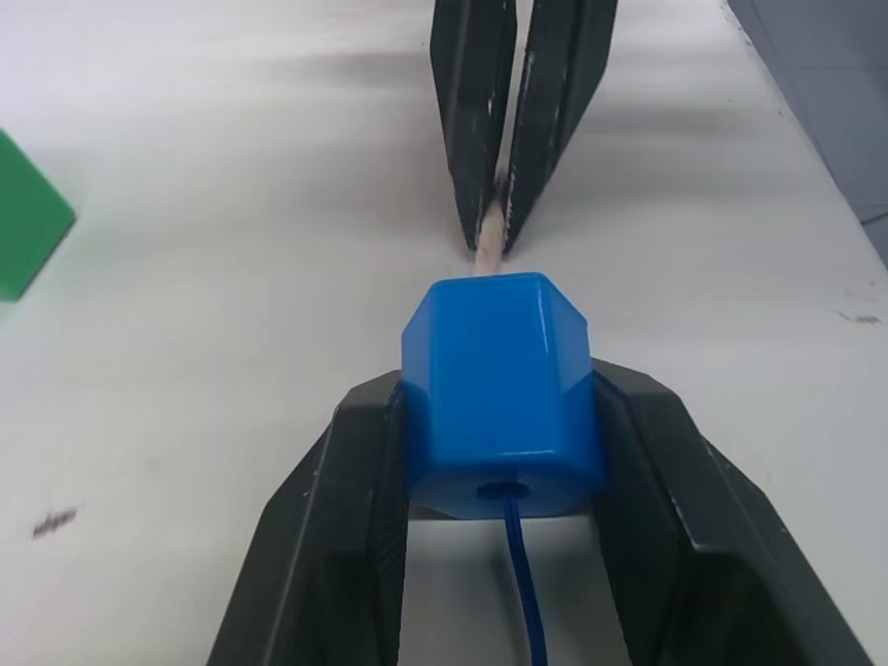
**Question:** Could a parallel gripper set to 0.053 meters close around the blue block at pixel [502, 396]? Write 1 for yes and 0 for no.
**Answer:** 1

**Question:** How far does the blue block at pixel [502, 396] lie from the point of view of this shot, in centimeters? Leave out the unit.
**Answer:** 7.6

